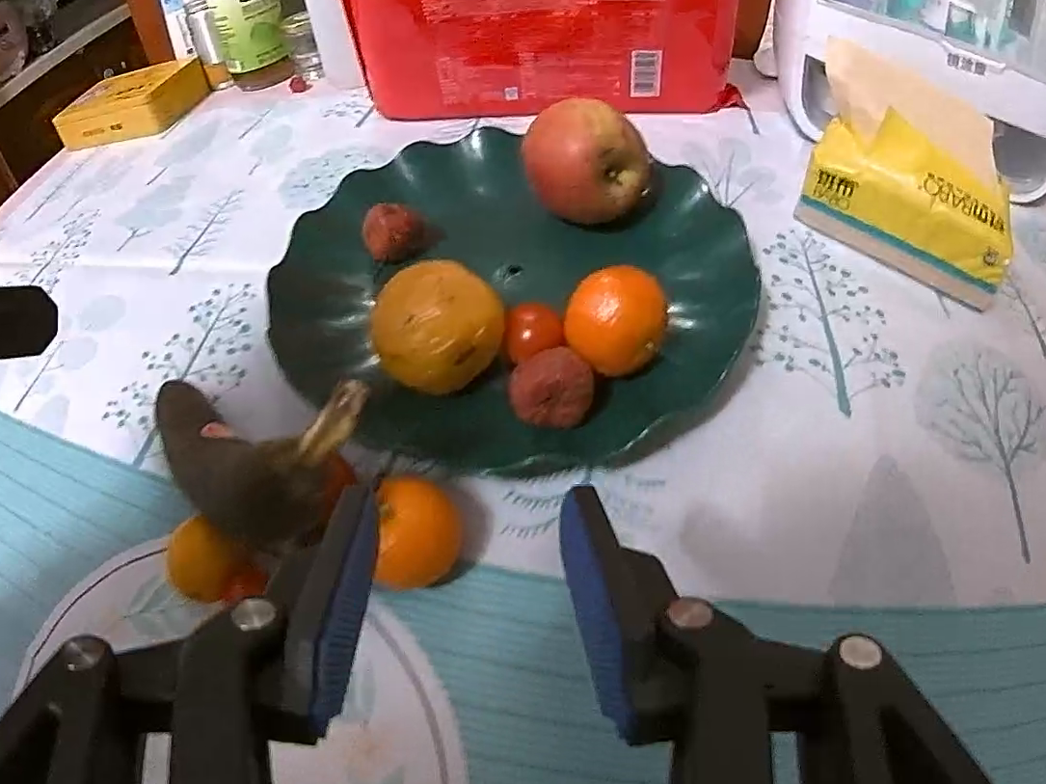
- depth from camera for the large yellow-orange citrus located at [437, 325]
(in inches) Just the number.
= 8.8
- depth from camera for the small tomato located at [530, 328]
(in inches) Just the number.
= 9.6
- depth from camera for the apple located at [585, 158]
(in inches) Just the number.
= 11.1
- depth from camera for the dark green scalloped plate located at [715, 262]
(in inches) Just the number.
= 10.9
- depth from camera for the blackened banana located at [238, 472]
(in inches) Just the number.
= 7.1
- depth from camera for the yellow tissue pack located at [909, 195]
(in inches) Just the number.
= 9.8
